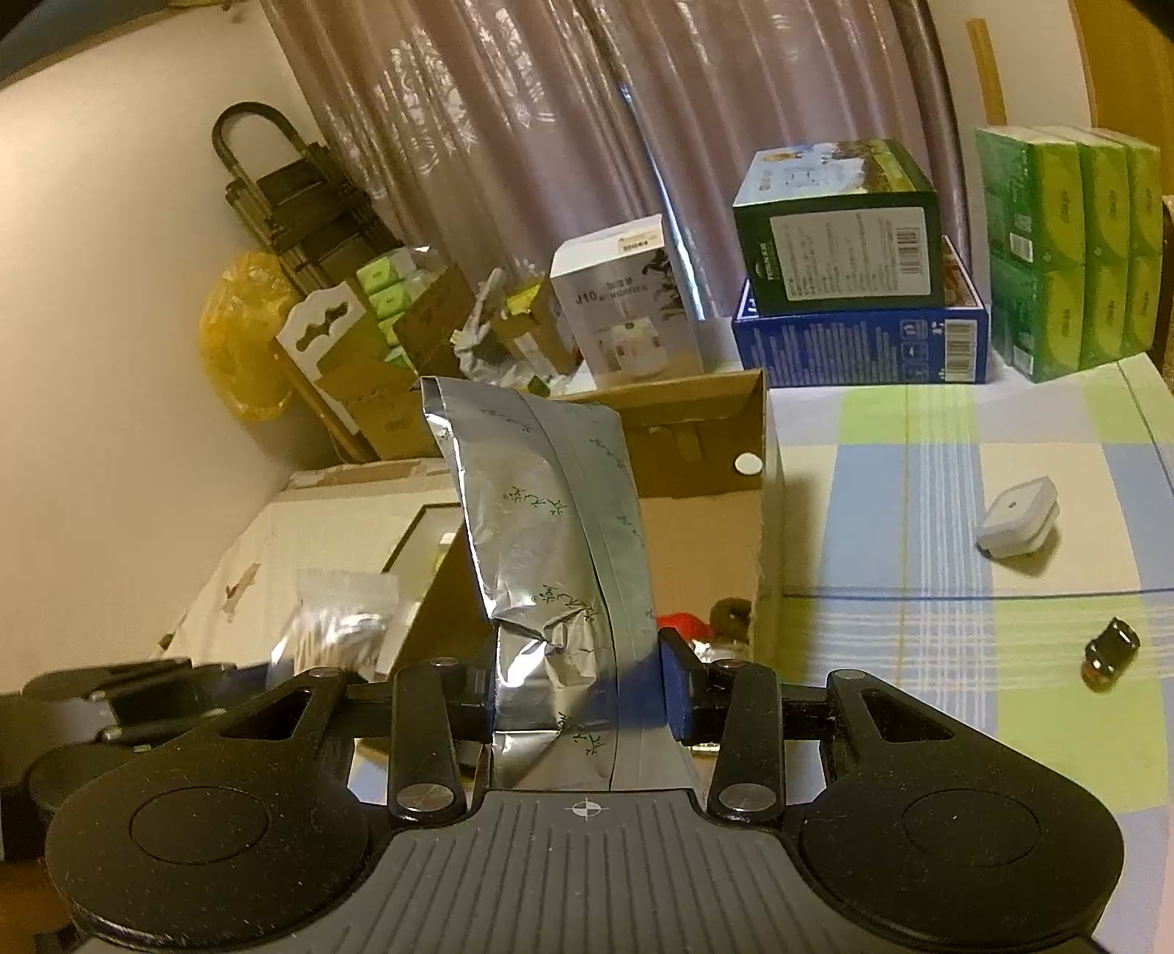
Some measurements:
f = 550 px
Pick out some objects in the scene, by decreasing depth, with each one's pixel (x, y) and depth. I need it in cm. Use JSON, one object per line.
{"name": "green tissue pack", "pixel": [391, 301], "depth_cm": 137.3}
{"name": "yellow plastic bag", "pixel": [252, 301], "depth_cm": 122.9}
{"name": "open cardboard box", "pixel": [384, 398], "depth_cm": 122.6}
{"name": "open cardboard box", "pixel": [530, 326], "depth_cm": 115.1}
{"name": "white box", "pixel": [616, 288], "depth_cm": 57.0}
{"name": "open cardboard box", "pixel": [704, 453], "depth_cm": 47.4}
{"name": "blue box", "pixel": [949, 343], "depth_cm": 45.3}
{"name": "dark green box", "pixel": [848, 224], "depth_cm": 41.6}
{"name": "red plush toy", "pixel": [690, 627], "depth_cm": 36.9}

